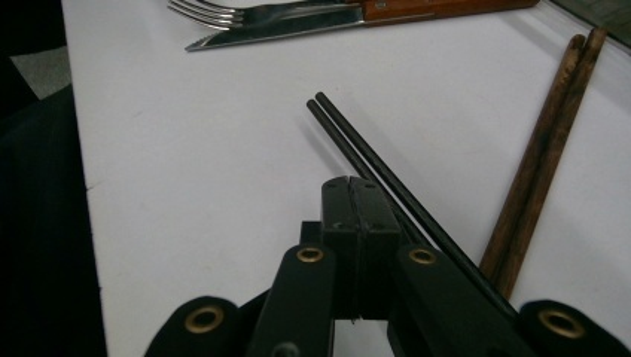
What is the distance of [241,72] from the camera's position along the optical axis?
0.595 feet

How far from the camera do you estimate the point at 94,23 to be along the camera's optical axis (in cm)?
22.3

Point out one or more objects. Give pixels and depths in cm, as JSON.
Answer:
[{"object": "black chopsticks", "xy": [372, 159], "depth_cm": 14.0}]

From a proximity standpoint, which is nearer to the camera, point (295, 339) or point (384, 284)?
point (295, 339)

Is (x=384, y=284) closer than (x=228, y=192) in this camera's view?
Yes

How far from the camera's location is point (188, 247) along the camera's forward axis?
0.13m

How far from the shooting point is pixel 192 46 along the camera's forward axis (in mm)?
195

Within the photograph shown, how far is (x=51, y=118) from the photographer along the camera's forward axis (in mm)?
197

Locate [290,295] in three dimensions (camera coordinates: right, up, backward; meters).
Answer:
(-0.004, -0.020, -0.055)

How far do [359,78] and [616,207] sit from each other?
12.0cm

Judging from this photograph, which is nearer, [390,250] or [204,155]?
[390,250]

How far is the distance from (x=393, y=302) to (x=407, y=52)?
0.14 meters

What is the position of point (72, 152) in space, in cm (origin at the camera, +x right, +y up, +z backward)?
(-13.6, 1.5, -18.0)

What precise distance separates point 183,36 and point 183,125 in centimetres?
7.7

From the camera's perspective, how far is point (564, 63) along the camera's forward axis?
0.15 m

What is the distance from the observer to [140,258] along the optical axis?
0.13 metres

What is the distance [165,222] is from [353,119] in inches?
3.77

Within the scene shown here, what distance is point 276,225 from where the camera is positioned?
0.13 metres
